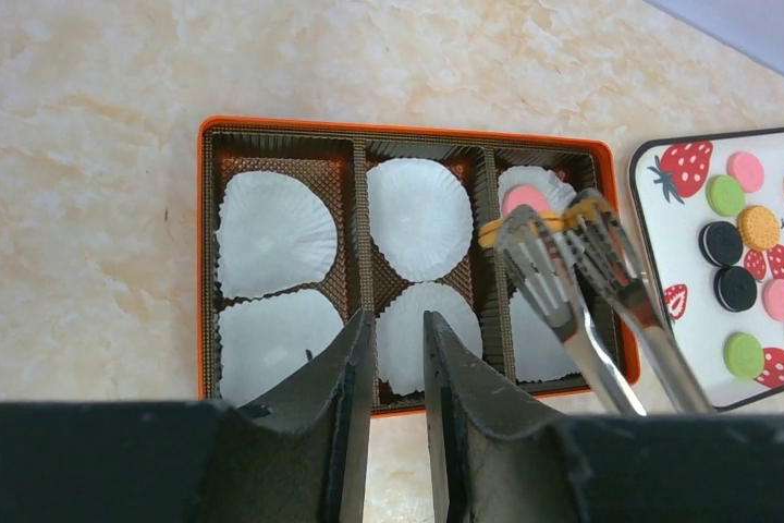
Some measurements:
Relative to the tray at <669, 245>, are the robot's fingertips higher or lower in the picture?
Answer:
Lower
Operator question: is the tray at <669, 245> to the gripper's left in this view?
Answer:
No
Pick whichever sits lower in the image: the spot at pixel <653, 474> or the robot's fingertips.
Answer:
The spot at pixel <653, 474>
